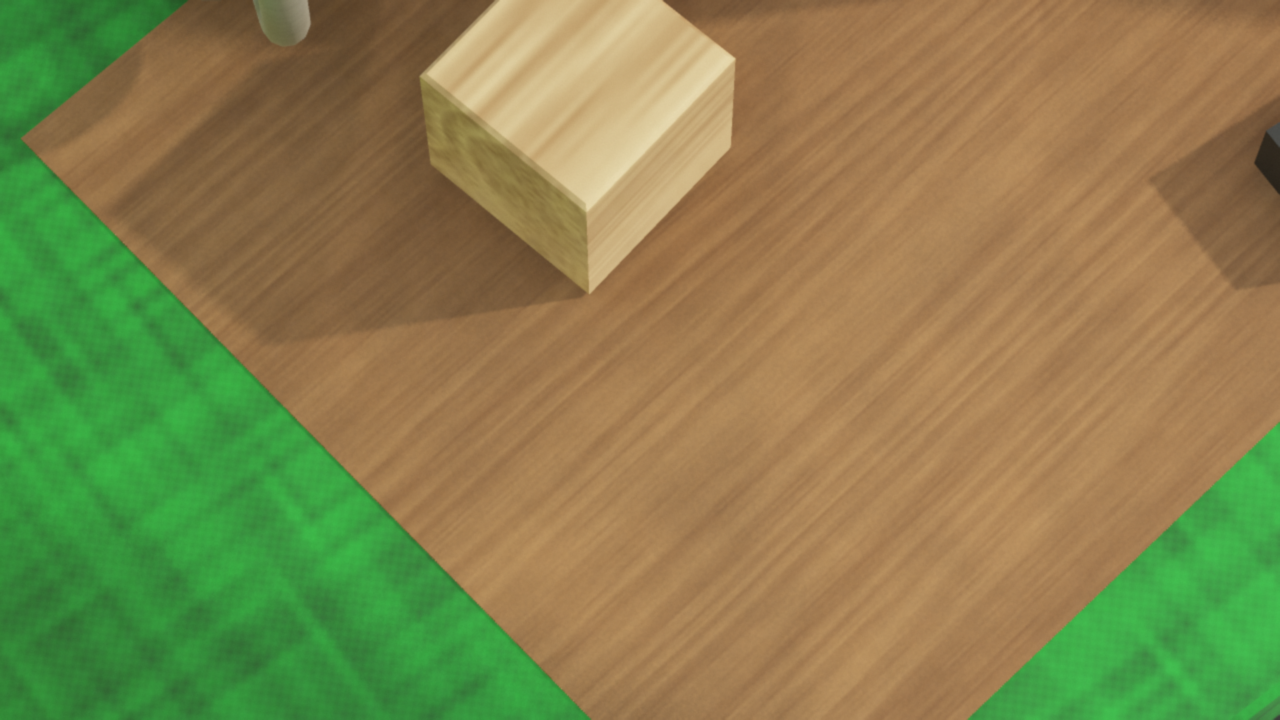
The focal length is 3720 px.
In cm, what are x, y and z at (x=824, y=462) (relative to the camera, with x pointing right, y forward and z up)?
(3.8, 77.4, -2.1)

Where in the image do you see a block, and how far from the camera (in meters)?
(579,122), 0.752 meters

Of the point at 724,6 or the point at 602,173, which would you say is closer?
the point at 602,173

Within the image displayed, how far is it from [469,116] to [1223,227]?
0.543 feet

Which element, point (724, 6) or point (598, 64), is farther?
point (724, 6)

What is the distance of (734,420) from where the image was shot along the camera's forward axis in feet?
2.55

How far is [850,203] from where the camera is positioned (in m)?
0.80

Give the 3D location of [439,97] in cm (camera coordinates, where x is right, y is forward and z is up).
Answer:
(-4.1, 75.9, 5.4)

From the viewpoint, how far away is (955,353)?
78.3 cm

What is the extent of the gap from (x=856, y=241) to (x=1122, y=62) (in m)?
0.07

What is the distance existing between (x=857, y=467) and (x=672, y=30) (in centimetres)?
9.9

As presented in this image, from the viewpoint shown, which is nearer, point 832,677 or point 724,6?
point 832,677

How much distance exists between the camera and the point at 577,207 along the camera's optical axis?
74.8cm

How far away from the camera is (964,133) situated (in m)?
0.80

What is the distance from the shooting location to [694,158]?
783 mm

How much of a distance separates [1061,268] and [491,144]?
0.13m

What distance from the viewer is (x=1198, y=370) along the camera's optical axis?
782mm

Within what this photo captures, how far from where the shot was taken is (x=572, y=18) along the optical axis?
0.76 metres
